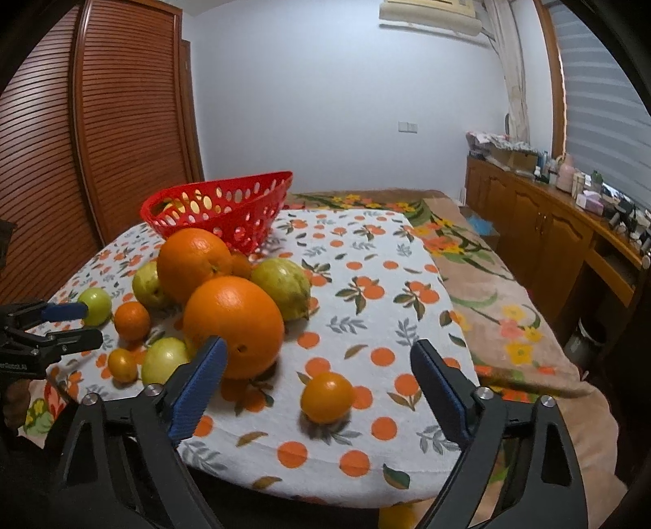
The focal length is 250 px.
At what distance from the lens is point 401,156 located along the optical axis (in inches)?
78.42

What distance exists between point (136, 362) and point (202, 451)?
5.05 inches

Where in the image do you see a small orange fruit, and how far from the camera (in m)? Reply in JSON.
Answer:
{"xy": [326, 396], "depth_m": 0.147}

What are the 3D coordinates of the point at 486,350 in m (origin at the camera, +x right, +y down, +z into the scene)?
(0.398, 0.192, 0.476)

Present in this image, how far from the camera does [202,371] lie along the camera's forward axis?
0.083 metres

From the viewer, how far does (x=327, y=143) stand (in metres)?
2.007

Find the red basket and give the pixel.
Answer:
[228, 207]

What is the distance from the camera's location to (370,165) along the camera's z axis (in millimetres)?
2073

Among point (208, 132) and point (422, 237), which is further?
point (208, 132)

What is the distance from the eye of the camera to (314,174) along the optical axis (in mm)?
2185

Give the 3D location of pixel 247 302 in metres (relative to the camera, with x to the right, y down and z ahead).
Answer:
(-0.049, 0.023, 0.166)

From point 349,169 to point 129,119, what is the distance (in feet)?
5.932

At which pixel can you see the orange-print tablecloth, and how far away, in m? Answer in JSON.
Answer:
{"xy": [366, 285], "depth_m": 0.295}

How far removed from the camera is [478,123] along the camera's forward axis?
165.5cm

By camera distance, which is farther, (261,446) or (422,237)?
(422,237)

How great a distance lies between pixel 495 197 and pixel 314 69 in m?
1.784

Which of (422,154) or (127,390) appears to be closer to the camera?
(127,390)

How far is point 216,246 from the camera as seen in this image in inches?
8.61

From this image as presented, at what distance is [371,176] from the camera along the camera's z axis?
213.6 cm

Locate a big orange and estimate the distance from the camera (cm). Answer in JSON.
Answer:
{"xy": [233, 326], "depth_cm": 15.4}

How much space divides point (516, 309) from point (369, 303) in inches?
24.80
